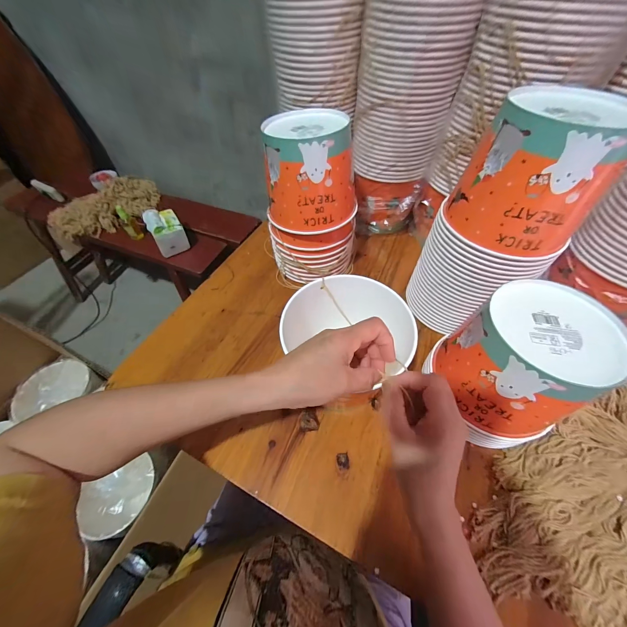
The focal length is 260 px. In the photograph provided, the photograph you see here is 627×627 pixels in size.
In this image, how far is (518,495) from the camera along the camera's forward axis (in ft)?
1.028

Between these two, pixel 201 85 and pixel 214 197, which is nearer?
pixel 201 85

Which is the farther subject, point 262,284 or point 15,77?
point 15,77

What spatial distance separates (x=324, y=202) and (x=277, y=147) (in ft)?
0.324

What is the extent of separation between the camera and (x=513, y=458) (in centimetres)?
34.1

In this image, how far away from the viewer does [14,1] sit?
0.929 metres

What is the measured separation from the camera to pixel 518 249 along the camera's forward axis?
319 mm

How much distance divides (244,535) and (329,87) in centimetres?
74.3

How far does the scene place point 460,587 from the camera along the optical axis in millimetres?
216

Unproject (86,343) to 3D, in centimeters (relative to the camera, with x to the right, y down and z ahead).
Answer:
(-109.9, 14.3, 128.0)

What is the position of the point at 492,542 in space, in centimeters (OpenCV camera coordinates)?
(20.3, 26.1, 30.1)

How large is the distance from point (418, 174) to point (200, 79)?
0.857 m

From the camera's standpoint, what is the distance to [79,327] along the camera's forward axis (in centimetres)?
124.2

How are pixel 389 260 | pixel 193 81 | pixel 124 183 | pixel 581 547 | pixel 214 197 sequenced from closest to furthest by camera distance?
pixel 581 547
pixel 389 260
pixel 193 81
pixel 124 183
pixel 214 197

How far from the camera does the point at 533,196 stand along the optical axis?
279 millimetres

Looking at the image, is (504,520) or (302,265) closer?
(504,520)

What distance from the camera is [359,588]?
32.5cm

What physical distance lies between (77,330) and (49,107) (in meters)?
0.926

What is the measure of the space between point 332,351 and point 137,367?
357 mm

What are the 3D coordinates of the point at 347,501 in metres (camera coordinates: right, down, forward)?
(0.043, 0.233, 0.328)

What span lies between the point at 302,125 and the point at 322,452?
0.475m

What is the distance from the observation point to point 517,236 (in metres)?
0.309

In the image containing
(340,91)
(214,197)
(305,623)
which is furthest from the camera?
(214,197)
